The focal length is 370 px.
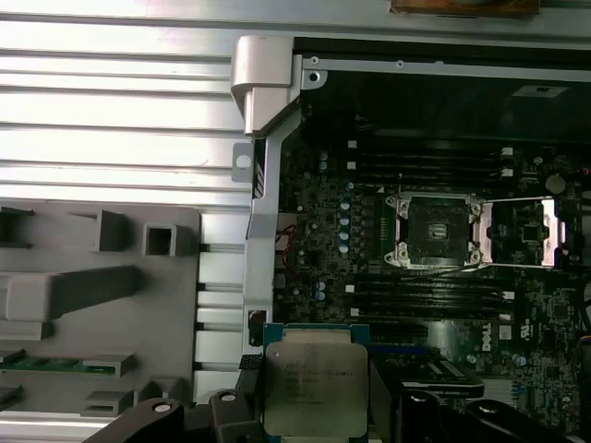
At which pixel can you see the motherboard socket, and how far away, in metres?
[438, 231], 0.353 metres

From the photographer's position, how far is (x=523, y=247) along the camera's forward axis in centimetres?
35.4

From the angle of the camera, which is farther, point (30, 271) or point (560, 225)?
point (30, 271)

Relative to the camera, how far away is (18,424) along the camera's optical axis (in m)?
0.359

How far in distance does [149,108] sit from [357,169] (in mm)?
227

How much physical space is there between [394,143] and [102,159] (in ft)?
0.986

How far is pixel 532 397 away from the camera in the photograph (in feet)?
1.131

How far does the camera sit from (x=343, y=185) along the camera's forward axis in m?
0.356

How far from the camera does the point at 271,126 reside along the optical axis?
0.723ft

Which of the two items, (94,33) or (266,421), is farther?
(94,33)

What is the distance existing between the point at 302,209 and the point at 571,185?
0.266 m

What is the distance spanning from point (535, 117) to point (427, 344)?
0.220m

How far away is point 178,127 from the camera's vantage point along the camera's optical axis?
1.257ft

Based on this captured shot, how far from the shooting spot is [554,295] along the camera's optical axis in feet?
1.151

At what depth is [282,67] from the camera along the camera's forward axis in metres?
0.210

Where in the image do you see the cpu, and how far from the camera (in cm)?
[314, 387], 15.0 cm

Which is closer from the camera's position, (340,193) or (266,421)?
(266,421)

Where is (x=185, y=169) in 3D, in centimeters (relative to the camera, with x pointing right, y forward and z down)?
(-11.3, 38.0, -5.8)

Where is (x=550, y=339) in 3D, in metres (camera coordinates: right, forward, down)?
(0.246, 0.346, 0.109)
